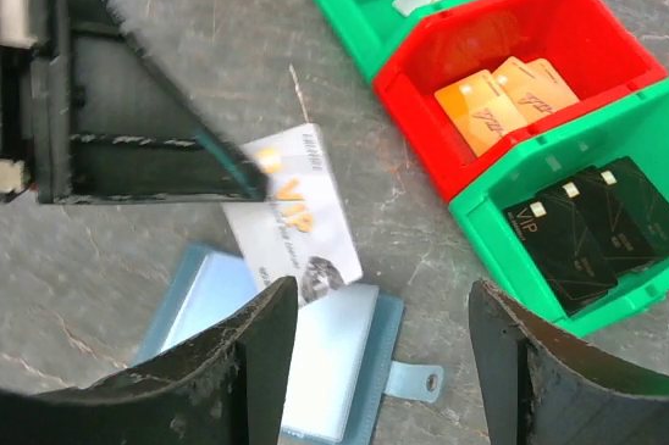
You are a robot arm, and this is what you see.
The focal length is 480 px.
Hey, is the adjoining green plastic bin at (x=657, y=127) within 80 centimeters of your fingertips right now?
Answer:
yes
Which is nearer the gripper: the thin card at (x=546, y=222), or the red plastic bin at (x=552, y=18)?
Answer:
the thin card
